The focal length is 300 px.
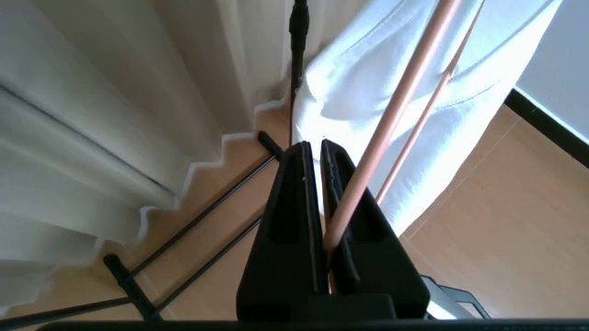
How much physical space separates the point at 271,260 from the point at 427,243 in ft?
4.159

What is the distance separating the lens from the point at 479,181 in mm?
1274

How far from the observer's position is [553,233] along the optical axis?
3.922ft

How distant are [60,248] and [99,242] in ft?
0.597

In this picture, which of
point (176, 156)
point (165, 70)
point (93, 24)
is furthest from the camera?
point (176, 156)

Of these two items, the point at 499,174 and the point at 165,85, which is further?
the point at 499,174

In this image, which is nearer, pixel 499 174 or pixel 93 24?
pixel 93 24

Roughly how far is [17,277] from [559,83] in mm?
2081

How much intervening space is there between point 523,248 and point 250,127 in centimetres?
121.1

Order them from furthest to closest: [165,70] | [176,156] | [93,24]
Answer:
[176,156] → [165,70] → [93,24]

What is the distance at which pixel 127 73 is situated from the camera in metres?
0.682

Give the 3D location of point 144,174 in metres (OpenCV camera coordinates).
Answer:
(-0.469, 0.030, 0.937)

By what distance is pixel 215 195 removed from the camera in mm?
1250

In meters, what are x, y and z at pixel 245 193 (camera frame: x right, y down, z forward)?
(-0.198, 0.120, 1.249)

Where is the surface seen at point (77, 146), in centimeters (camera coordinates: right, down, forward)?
(-49.4, -4.2, 67.9)

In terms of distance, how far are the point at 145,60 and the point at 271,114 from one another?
2.433 ft

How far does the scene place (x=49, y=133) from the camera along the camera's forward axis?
613 millimetres

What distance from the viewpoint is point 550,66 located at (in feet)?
3.921

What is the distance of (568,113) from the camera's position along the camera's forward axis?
1.244 m

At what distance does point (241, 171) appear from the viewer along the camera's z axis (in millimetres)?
1284

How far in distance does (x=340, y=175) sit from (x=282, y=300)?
1.99 inches

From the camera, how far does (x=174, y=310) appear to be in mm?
1091
